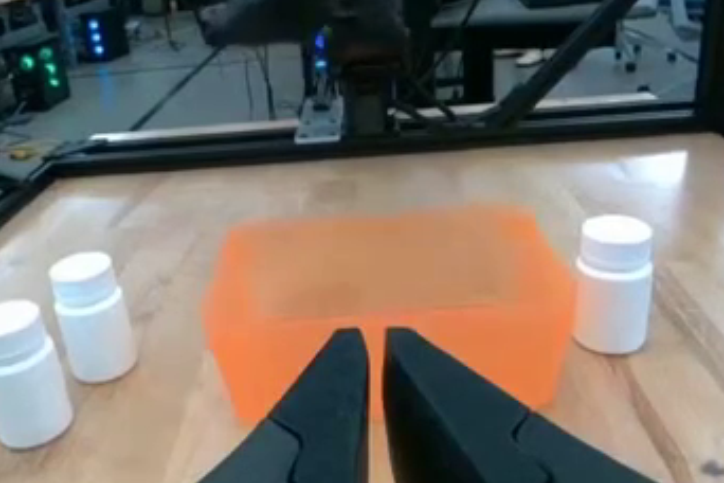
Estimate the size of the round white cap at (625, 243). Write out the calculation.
Physical size: about 3.5 cm
Endpoints: (581, 243), (650, 243)
Size in the image = 650 - 581 = 69 px
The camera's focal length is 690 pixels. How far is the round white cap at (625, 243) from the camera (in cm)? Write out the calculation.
Distance = focal length * physical size / size in the image = 690 * 3.5 / 69 = 35.0 cm
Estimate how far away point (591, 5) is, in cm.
112.0
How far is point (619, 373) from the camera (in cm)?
37.0
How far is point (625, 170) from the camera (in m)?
0.632
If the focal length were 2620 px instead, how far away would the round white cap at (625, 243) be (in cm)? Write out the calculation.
Distance = focal length * physical size / size in the image = 2620 * 3.5 / 69 = 132.9 cm
